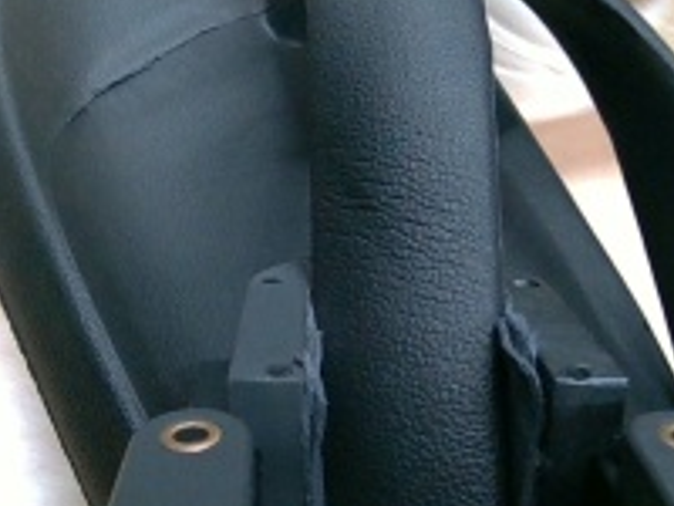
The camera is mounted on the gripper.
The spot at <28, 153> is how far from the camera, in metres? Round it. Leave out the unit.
0.12
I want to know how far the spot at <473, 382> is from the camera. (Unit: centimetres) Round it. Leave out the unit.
9
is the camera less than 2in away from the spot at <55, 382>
No
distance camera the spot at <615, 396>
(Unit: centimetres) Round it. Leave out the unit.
8
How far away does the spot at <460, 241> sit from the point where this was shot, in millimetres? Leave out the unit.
96
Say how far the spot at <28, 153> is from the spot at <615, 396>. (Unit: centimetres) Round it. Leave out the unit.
10
